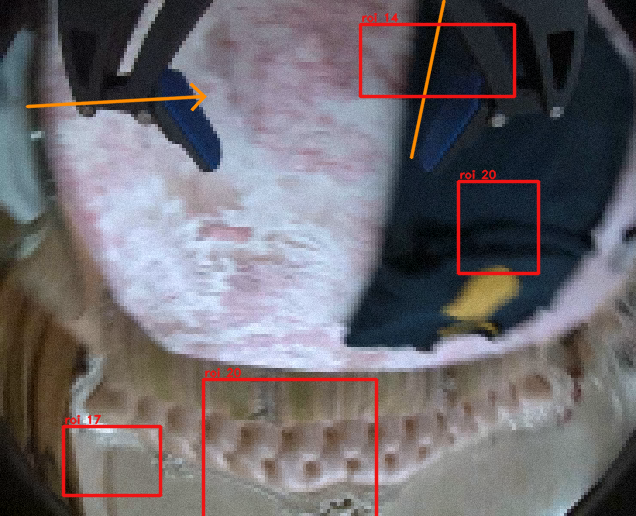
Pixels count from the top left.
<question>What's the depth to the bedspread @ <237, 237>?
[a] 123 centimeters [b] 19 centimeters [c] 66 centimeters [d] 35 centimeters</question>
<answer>b</answer>
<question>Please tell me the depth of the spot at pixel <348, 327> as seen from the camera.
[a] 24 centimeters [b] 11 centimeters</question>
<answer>a</answer>
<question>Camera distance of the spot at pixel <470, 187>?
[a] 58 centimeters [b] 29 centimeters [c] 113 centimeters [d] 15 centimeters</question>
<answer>d</answer>
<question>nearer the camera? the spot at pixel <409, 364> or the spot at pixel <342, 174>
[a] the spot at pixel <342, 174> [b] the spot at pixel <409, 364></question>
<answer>a</answer>
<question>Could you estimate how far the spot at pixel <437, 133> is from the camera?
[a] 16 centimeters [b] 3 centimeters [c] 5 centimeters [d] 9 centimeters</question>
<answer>d</answer>
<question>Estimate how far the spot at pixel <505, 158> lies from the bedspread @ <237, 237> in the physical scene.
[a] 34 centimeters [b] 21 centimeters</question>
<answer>b</answer>
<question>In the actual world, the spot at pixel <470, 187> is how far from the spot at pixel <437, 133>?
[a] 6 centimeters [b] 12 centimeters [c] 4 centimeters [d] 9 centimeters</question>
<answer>d</answer>
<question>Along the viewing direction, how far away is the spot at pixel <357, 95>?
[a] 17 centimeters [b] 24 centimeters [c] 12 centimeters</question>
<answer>c</answer>
